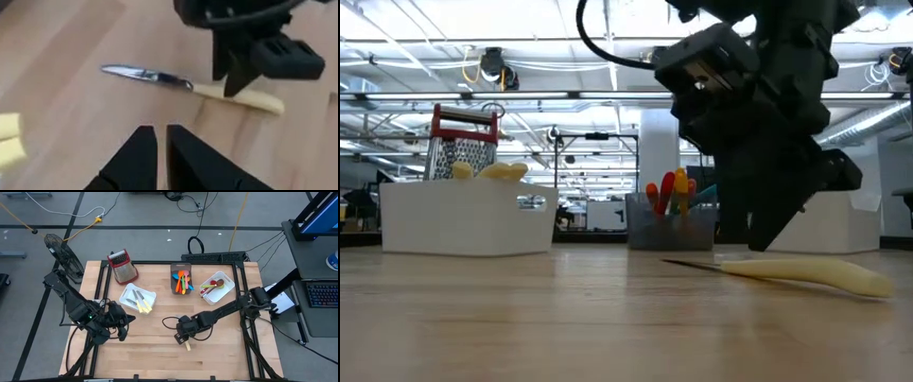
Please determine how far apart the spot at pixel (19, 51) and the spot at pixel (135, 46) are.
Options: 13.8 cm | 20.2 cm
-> 13.8 cm
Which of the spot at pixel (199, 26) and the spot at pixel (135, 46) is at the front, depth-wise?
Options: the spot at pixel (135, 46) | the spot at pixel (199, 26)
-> the spot at pixel (199, 26)
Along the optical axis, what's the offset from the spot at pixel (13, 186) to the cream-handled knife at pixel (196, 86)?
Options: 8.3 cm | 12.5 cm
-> 12.5 cm
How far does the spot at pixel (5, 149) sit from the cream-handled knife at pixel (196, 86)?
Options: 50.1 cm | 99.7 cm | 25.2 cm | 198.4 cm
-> 25.2 cm
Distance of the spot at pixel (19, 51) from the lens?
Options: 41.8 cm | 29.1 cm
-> 41.8 cm
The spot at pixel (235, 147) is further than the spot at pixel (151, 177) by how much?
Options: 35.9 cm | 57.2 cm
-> 35.9 cm
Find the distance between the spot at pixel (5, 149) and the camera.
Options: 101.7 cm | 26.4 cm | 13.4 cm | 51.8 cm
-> 26.4 cm
